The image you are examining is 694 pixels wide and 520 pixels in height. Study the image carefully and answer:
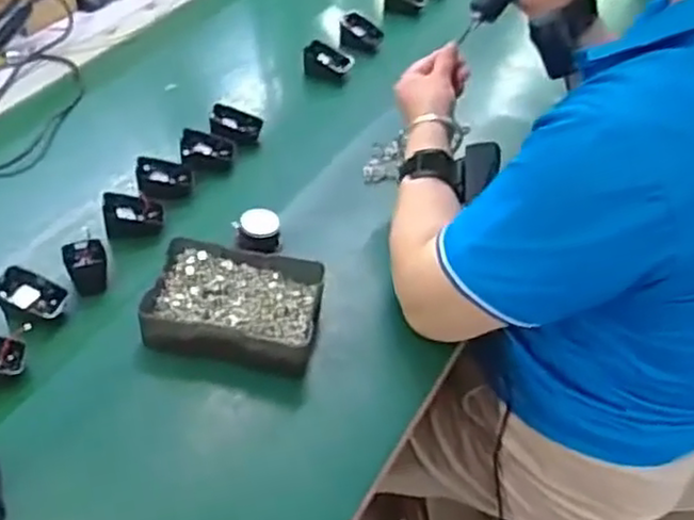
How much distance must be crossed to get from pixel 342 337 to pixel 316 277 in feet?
0.209

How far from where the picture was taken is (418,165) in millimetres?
767

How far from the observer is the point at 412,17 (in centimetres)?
128.6

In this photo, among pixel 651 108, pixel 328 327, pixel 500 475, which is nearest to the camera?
pixel 651 108

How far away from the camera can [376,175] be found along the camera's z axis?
2.997 feet

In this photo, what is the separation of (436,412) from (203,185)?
38.7 cm

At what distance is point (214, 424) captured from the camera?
0.672 m

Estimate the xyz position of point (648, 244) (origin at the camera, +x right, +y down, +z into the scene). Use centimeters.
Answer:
(20.5, -0.8, 55.6)

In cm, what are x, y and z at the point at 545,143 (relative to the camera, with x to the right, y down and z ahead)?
(14.3, -8.6, 59.2)

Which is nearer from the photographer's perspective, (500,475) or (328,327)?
(328,327)

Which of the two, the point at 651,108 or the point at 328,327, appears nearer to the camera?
the point at 651,108

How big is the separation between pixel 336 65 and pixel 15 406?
714 millimetres

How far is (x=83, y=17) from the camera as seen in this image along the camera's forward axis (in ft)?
3.944

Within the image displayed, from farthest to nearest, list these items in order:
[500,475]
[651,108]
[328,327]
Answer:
[500,475], [328,327], [651,108]

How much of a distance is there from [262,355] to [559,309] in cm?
25.2

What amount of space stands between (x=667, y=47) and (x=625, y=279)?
0.165 m

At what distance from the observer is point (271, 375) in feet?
2.192

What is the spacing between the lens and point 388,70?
110.0cm

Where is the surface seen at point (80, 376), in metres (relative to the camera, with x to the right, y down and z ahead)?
(-0.255, 0.112, 0.661)

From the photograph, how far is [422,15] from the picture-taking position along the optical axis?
128.8 cm

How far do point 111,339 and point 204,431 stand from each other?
4.99 inches

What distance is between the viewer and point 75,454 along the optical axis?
64.8 centimetres
